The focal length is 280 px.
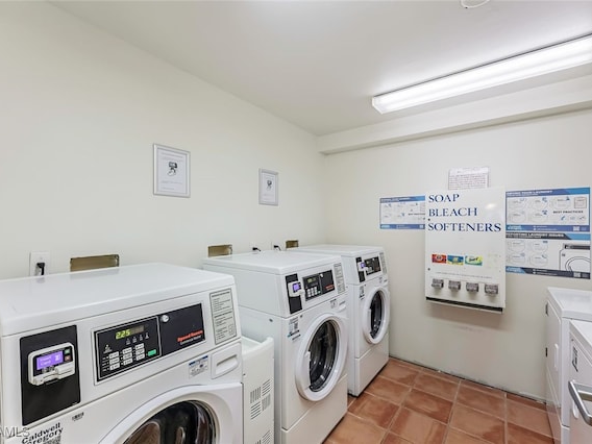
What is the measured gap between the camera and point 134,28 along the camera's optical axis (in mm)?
1494

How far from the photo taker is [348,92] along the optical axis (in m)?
2.22

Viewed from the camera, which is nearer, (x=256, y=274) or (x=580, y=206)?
(x=256, y=274)

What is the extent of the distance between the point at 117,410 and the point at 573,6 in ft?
8.19

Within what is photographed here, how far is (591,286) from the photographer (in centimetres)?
205

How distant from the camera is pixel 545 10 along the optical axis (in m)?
1.38

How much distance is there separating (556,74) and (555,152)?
0.59 meters

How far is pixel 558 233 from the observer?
2.16 m

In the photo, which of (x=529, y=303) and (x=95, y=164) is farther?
(x=529, y=303)

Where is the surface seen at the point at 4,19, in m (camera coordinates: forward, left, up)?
(1.21, 1.30, 0.90)

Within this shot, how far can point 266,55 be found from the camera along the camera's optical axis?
1.74 meters

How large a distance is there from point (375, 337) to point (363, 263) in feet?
2.29

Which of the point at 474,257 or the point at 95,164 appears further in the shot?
the point at 474,257

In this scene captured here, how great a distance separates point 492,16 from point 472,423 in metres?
2.54

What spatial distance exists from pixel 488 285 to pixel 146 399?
97.3 inches

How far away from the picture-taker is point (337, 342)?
189 cm

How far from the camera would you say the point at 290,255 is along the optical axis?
210cm

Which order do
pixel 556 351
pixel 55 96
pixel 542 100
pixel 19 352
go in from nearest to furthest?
1. pixel 19 352
2. pixel 55 96
3. pixel 556 351
4. pixel 542 100

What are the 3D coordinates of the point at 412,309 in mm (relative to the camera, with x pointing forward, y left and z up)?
(2810, -1165, -876)

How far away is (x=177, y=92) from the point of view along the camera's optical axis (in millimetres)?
1865

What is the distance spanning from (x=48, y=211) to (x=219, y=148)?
114 cm

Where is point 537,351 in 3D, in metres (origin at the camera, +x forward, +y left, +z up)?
(2.25, -1.92, -1.04)

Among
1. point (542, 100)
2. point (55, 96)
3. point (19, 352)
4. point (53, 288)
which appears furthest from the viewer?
point (542, 100)
